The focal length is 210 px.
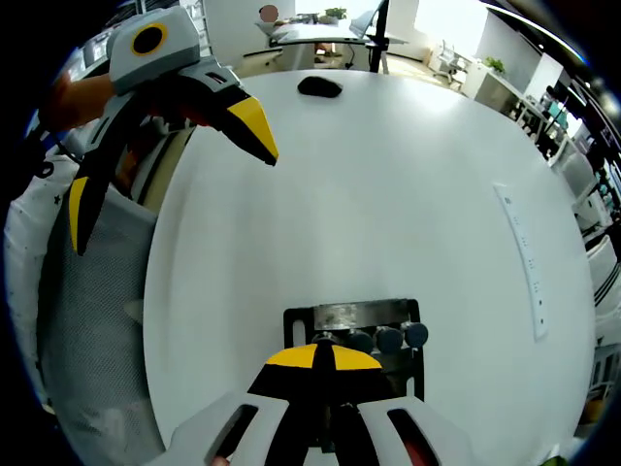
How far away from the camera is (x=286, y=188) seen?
249 mm

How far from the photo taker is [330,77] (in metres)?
0.394

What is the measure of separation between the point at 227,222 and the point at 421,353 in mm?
263

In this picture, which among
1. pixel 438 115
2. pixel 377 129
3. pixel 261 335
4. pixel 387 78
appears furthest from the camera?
pixel 387 78

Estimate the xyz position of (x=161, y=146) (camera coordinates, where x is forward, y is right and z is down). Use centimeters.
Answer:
(116.5, -130.9, -84.7)

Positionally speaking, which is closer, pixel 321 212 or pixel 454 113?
pixel 321 212

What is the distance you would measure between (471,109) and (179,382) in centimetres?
89.8

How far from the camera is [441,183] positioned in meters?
0.262

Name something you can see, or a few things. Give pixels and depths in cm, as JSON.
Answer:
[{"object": "vise", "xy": [349, 315], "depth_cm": 15.3}]

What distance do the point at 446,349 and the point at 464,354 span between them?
0.030 meters

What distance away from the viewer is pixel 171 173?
118.8 centimetres

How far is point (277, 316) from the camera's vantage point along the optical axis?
0.192 m

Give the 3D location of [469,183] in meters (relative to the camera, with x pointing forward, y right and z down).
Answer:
(0.268, 0.251, -0.109)

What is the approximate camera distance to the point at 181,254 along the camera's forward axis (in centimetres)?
21.4

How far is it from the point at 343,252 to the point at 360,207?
63 millimetres

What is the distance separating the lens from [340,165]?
26.5 centimetres

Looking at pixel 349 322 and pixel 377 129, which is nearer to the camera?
pixel 349 322

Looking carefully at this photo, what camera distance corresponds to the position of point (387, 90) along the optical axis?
375 mm
